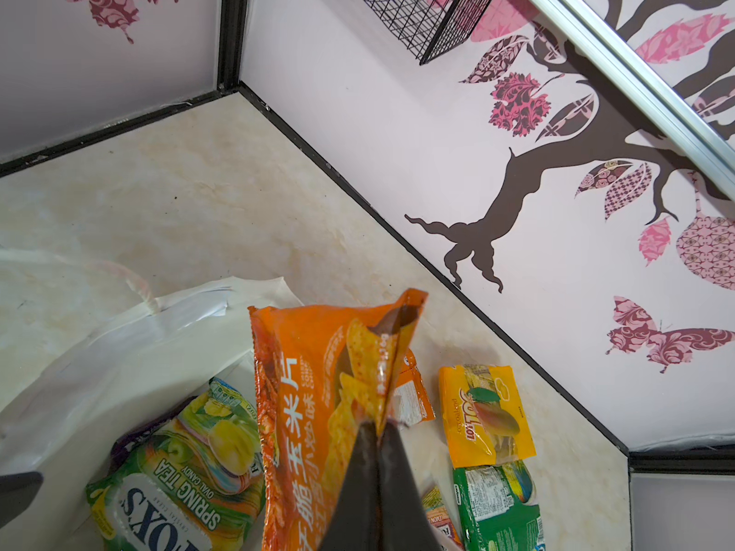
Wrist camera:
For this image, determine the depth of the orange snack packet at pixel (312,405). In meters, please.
0.118 meters
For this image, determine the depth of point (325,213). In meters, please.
0.589 meters
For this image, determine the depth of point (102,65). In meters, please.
0.457 meters
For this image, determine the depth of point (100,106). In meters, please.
0.495 meters
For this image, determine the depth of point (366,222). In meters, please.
0.623 meters
